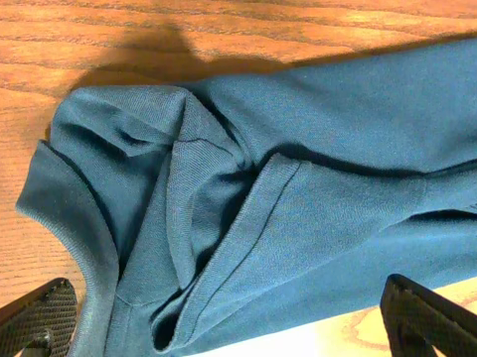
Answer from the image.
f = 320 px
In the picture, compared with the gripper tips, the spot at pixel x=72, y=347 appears lower.
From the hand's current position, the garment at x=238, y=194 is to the right.
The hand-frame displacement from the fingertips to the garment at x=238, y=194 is 1.2 cm to the right, 4.1 cm down and 13.4 cm forward.
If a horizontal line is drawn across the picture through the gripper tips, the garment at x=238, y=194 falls above it.
